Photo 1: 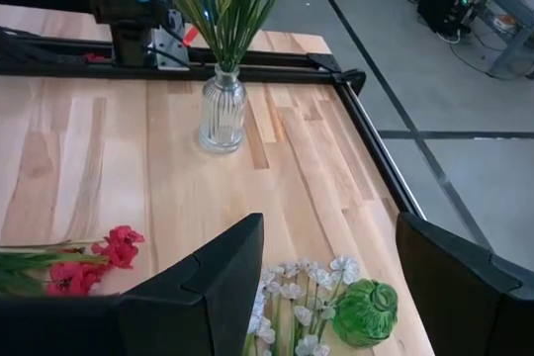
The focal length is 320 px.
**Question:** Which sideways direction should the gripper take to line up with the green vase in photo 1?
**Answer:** right

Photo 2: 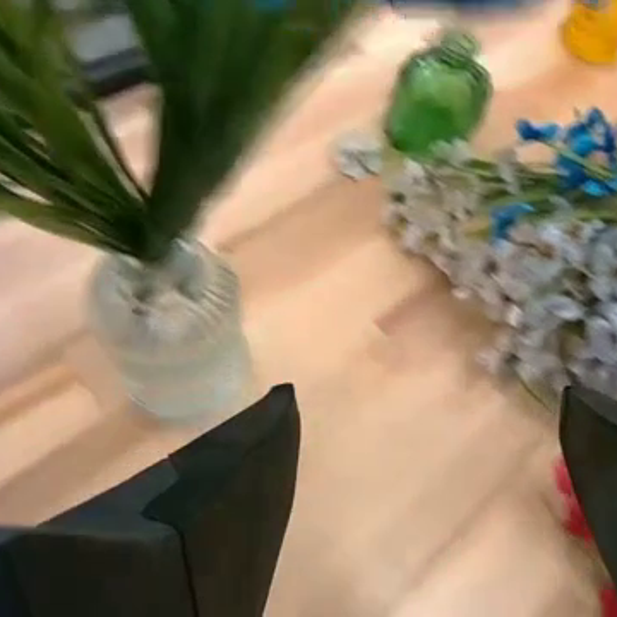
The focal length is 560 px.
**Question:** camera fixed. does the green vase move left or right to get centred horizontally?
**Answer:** left

